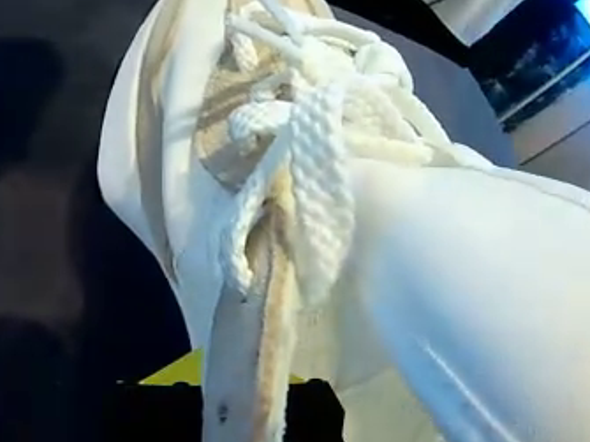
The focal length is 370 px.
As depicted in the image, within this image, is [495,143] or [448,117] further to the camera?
[495,143]

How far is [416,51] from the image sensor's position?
2.012 ft

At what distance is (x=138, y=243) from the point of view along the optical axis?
0.22 meters

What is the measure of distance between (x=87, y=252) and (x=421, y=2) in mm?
936

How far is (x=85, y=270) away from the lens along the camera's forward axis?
19.7 centimetres

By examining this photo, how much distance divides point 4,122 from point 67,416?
7.90 inches

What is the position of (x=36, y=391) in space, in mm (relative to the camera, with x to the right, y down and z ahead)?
(-138, 99, 154)

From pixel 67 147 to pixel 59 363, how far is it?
0.14 m

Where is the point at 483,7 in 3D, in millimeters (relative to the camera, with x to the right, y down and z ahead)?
(488, -497, 717)

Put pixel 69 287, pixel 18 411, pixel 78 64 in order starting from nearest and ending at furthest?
pixel 18 411, pixel 69 287, pixel 78 64

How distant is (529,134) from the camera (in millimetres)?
1733

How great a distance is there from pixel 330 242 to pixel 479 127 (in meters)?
0.68

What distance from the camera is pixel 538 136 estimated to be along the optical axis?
1.69 m

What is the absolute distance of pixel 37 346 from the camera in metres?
0.17

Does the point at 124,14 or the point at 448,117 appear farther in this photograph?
the point at 448,117

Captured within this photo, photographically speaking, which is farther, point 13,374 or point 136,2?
point 136,2

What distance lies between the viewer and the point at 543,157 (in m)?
1.65

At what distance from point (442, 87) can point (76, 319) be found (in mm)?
651

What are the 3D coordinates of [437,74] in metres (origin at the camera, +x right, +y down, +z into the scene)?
(0.275, -0.262, 0.620)

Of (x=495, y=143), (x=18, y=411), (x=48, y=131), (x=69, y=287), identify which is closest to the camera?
(x=18, y=411)

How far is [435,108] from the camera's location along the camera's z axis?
0.54 meters

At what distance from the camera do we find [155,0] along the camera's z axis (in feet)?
1.04

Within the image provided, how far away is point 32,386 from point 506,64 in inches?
88.50
